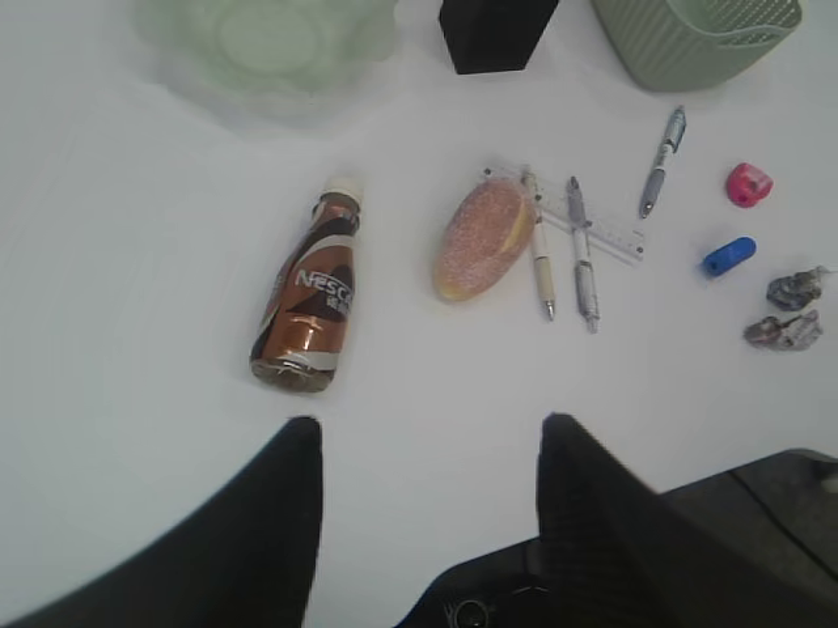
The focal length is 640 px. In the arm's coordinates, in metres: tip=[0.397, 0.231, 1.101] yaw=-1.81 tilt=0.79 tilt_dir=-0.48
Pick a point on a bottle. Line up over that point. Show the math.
Bottle: at (308, 308)
Spot straight below the gripper: (304, 534)
Offset right in the picture ≈ -0.012 m
Offset up in the picture ≈ 0.137 m
Picture right, in the arm's axes = (cos(yaw), sin(yaw)) = (cos(-1.81), sin(-1.81)) = (-0.237, -0.972)
Picture up, in the arm's axes = (-sin(yaw), cos(yaw)) = (0.972, -0.237)
Move = offset right × picture right + offset up × picture up = -0.012 × (-0.237, -0.972) + 0.137 × (0.972, -0.237) = (0.136, -0.021) m
Target = tip + move = (0.397, 0.231) + (0.136, -0.021) = (0.533, 0.210) m
Length of the move = √(0.136² + (-0.021)²) = 0.138 m
Lined up already (within 0.02 m)? 0.138 ≥ 0.02, so no
